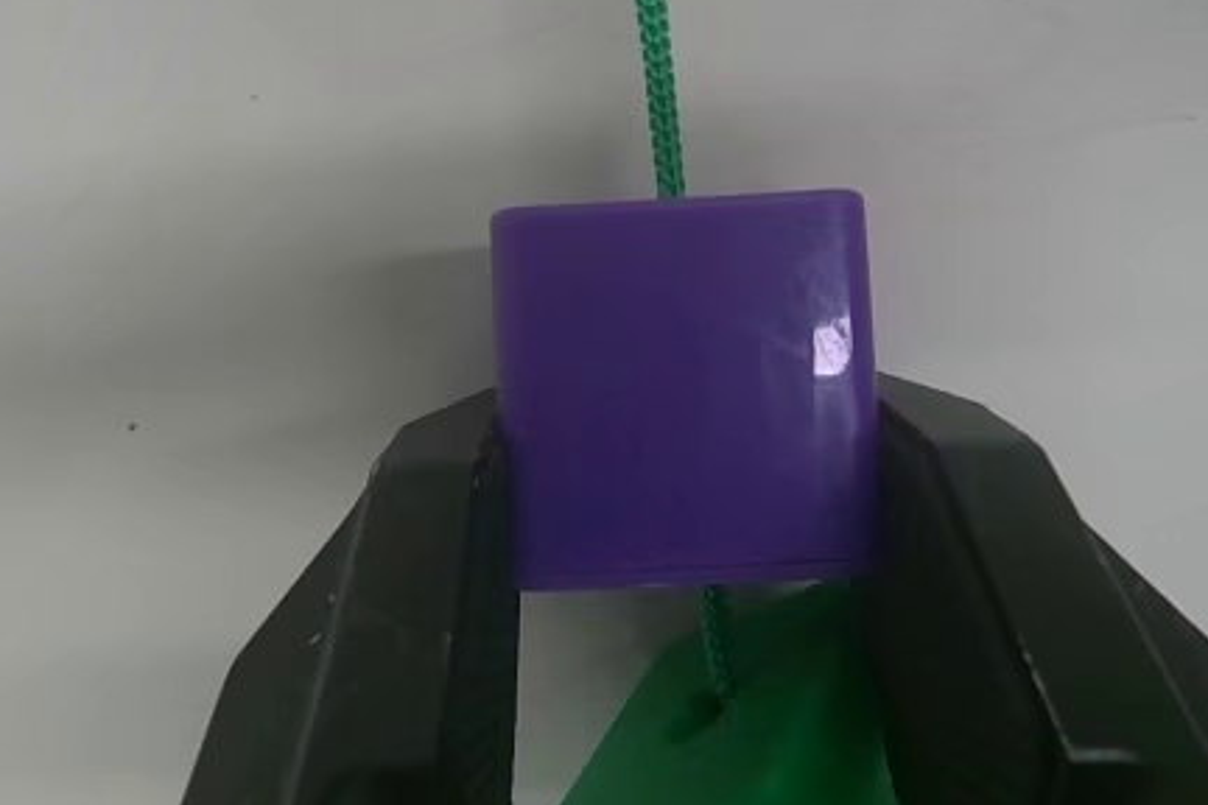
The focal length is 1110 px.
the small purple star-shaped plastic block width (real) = 1.1 in.
